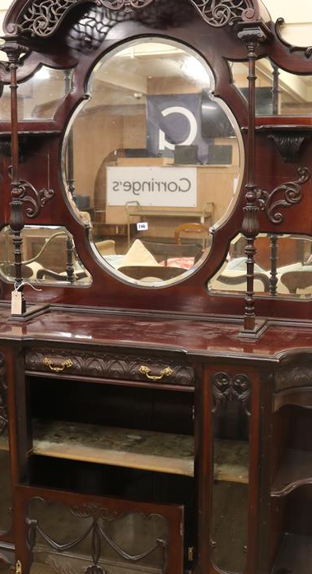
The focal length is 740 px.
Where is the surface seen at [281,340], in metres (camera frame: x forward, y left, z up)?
(2.56, -0.43, -0.19)

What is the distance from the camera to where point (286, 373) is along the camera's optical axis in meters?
2.46

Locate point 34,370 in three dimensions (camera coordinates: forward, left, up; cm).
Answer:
(269, 44, -30)

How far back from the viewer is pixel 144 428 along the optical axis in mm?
3043

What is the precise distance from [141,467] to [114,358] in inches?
17.0

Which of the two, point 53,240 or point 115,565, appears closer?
point 115,565

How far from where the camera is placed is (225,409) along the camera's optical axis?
2.50 metres

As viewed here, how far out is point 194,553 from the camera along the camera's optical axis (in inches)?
110

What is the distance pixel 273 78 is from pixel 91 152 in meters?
0.76

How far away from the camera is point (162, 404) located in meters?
3.01

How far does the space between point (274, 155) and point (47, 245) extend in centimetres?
101

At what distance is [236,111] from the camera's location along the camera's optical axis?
2751 millimetres

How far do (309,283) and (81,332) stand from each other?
0.87 meters

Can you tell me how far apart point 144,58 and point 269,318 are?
1106 millimetres

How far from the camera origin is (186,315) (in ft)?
9.46

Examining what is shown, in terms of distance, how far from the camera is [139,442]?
9.41 ft

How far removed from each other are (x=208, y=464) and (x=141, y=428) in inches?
22.3

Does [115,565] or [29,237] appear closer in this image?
[115,565]

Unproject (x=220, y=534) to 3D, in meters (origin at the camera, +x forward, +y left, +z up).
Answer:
(2.57, -0.22, -0.85)

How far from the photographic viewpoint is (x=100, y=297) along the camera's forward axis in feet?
9.93
